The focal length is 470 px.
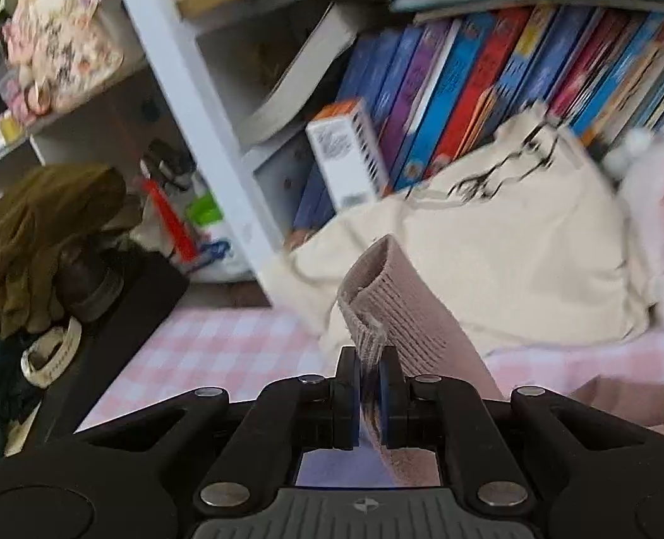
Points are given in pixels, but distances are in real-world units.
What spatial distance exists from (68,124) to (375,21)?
0.563 meters

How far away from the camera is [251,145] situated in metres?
0.448

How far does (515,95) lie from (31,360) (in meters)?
0.622

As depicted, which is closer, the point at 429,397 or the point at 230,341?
the point at 429,397

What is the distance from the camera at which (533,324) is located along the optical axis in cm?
34.0

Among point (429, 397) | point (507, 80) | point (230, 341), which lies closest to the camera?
point (429, 397)

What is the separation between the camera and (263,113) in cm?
42.6

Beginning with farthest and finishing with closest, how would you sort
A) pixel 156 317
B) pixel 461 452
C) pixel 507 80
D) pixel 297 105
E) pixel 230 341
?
1. pixel 156 317
2. pixel 230 341
3. pixel 297 105
4. pixel 507 80
5. pixel 461 452

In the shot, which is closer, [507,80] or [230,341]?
[507,80]

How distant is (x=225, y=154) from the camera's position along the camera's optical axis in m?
0.421

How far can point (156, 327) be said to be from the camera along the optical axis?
1.904 feet

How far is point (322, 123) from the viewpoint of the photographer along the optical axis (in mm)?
387

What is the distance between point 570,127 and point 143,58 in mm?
446

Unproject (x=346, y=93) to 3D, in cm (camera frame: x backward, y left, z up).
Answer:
(-44.2, -1.3, 17.3)

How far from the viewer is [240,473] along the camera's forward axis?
0.208 feet

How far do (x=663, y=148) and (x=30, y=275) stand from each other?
2.114 ft

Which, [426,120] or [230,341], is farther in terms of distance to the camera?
[230,341]

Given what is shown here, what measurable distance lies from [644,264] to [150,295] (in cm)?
55.0

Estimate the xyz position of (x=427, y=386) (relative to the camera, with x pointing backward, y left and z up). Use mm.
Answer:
(-99, -20, -26)

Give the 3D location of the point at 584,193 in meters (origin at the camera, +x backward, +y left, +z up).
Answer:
(-0.327, -0.196, 0.058)

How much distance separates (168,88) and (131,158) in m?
0.456

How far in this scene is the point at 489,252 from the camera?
0.363 m

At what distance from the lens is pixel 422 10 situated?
1.094 ft
